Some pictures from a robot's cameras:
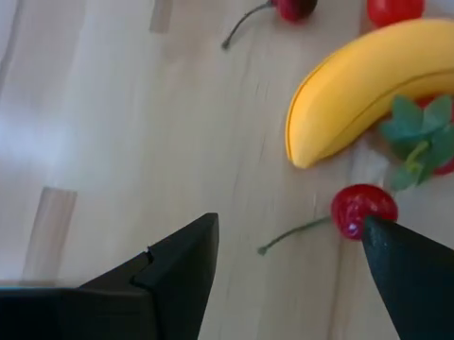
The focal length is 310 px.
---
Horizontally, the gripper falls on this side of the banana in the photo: left
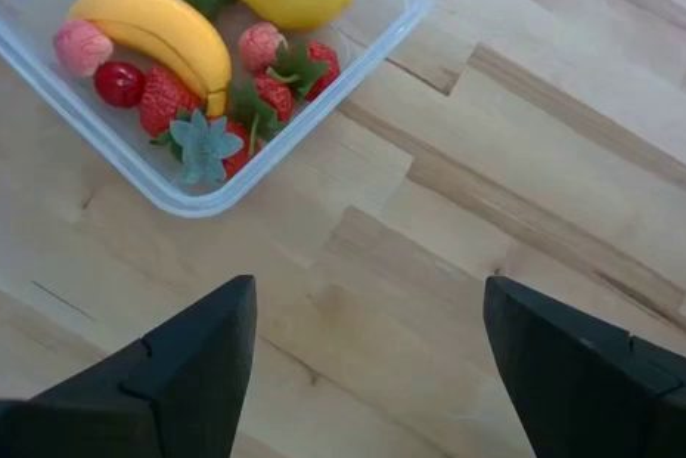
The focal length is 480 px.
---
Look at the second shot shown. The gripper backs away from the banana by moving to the right.
